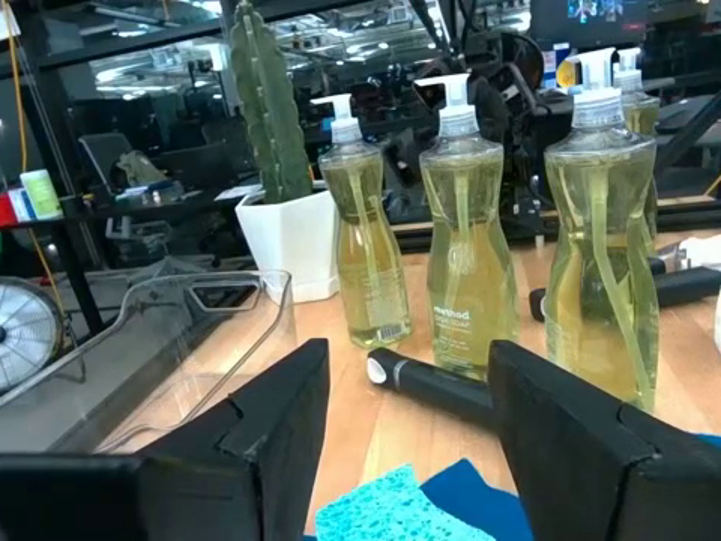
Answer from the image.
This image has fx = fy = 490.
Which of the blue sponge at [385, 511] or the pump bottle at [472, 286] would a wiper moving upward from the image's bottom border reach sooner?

the blue sponge

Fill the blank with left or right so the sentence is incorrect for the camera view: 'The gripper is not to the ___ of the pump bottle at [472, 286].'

left

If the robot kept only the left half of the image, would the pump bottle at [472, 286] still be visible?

no

